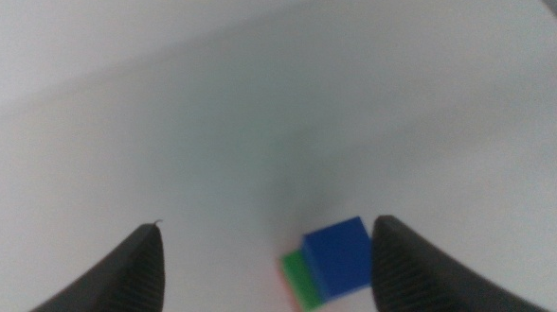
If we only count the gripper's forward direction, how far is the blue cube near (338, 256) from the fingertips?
approximately 6.9 in
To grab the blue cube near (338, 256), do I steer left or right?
right
